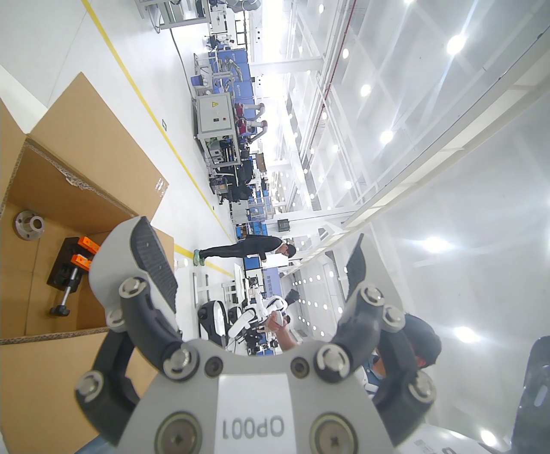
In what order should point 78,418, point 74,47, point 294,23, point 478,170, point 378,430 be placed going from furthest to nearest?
point 294,23
point 478,170
point 74,47
point 78,418
point 378,430

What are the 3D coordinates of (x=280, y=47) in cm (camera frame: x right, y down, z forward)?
(58.7, -557.7, 617.4)

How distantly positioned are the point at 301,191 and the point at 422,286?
183.28 inches

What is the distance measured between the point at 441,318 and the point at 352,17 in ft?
21.41

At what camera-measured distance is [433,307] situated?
3.41 m

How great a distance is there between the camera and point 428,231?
3.41m

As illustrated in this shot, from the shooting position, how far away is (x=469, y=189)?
8.670 ft

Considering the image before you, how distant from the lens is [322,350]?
0.07 m

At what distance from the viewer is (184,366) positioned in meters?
0.06

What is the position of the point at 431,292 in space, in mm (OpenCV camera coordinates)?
(2977, 1171, 3455)

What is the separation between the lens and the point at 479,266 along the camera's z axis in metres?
2.60

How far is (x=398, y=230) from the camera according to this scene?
4.16 metres

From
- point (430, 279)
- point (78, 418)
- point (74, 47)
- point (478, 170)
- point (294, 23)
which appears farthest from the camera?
point (294, 23)

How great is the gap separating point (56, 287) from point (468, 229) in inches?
155.55

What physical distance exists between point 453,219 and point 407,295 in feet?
5.93

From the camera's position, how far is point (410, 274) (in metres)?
3.92

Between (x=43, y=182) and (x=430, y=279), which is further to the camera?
(x=430, y=279)

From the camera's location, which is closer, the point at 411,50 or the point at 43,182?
the point at 43,182

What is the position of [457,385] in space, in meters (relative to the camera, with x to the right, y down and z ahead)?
(3.133, 2.560, 2.934)

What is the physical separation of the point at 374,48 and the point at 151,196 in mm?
5777

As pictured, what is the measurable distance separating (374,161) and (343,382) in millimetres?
5279

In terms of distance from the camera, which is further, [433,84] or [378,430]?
[433,84]

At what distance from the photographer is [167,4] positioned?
192.7cm
